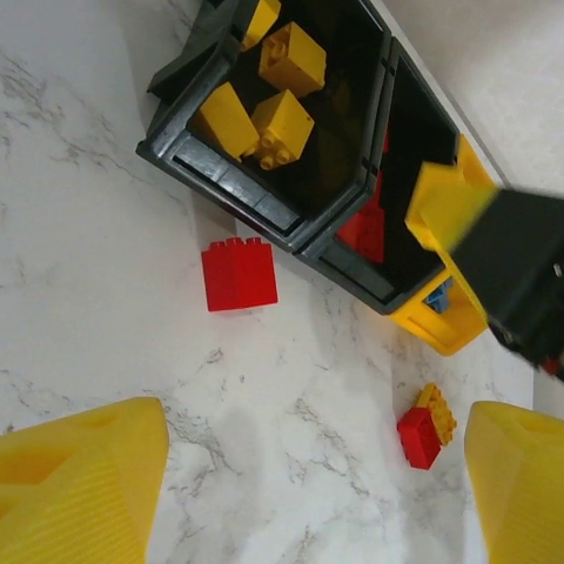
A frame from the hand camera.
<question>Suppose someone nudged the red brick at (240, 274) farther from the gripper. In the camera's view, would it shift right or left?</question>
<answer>left</answer>
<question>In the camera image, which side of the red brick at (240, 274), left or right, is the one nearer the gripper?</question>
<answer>right</answer>
